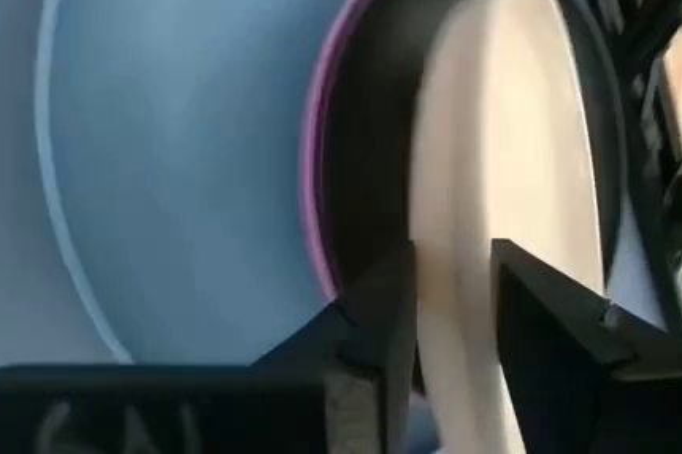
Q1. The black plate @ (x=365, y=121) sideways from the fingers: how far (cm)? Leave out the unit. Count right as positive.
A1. -2.2

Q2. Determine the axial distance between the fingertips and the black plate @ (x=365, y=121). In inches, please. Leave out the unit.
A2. 2.2

